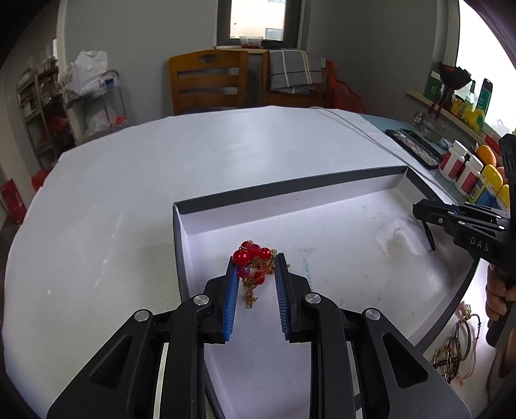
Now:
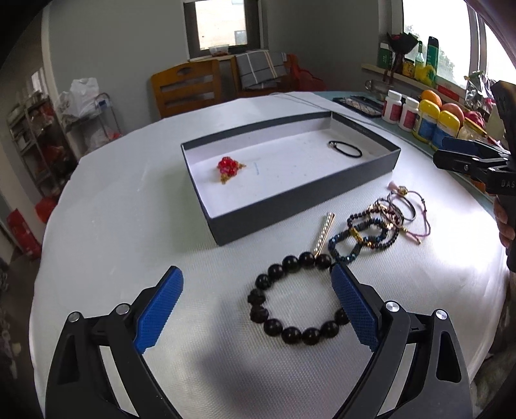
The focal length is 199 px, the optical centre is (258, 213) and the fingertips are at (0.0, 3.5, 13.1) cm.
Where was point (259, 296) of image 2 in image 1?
out of view
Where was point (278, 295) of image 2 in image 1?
out of view
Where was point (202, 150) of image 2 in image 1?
[212, 215]
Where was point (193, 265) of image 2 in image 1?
out of view
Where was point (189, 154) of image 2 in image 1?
[188, 220]
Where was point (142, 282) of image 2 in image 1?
out of view
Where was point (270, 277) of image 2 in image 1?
out of view
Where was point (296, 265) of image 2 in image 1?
out of view
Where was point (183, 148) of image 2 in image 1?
[177, 211]
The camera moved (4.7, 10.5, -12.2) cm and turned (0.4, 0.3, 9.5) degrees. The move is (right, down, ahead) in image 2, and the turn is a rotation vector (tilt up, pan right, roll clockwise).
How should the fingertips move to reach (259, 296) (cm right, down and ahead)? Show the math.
Same point in image 1: out of view, so can't triangulate
Depth by eye: about 14.2 cm
Right of the camera: about 0.1 cm
Down from the camera: about 6.4 cm
From the fingertips = (right, down, depth) - fingertips = (0.1, 6.4, 14.2) - (0.0, 3.5, 13.1) = (0.1, 2.9, 1.1) cm
Is that point where the fingertips would close? no
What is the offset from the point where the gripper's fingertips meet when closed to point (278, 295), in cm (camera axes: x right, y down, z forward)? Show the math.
Same point in image 1: out of view, so can't triangulate
Depth by eye: about 15.3 cm
Right of the camera: about 1.7 cm
Down from the camera: about 6.7 cm
From the fingertips = (right, down, depth) - fingertips = (1.7, 6.7, 15.3) - (0.0, 3.5, 13.1) = (1.7, 3.2, 2.2) cm
Is that point where the fingertips would close? no
